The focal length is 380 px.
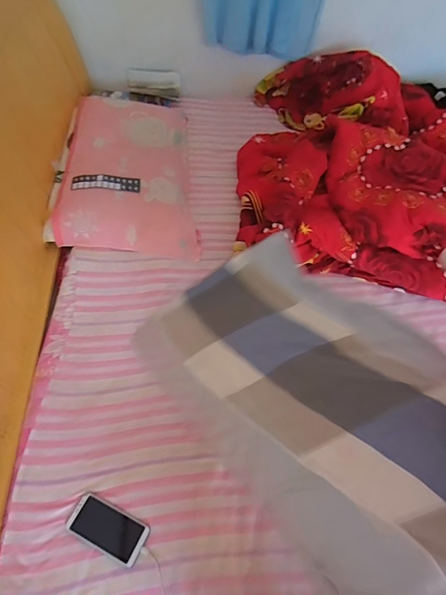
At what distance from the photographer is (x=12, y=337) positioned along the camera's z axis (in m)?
0.881

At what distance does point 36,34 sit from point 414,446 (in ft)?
4.880

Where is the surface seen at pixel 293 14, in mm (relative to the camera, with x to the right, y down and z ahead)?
(242, -972, 1316)

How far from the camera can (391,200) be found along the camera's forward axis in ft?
3.514

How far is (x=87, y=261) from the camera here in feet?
3.507

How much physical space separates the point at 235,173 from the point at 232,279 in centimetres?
58.7

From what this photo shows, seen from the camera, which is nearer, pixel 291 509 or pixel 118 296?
pixel 291 509

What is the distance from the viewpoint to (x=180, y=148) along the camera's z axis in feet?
4.409

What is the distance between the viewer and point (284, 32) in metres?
1.359

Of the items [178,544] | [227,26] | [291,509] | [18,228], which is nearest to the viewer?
[291,509]

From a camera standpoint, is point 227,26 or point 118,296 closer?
point 118,296

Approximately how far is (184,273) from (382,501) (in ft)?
2.376

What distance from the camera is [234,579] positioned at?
74.3 cm

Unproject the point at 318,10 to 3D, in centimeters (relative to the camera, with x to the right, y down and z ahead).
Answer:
(32.9, -99.1, 132.2)

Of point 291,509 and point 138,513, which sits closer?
point 291,509

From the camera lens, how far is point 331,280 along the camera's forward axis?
108.8cm

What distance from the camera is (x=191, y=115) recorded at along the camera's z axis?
1.540 meters

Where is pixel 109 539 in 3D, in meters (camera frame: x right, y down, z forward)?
(-0.220, 0.468, 0.742)

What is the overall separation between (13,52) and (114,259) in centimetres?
64.0

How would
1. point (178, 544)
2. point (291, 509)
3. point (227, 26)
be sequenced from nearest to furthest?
point (291, 509), point (178, 544), point (227, 26)

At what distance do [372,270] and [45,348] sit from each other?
2.953 ft

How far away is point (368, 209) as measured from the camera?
1053 mm

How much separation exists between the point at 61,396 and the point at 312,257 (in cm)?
75.9
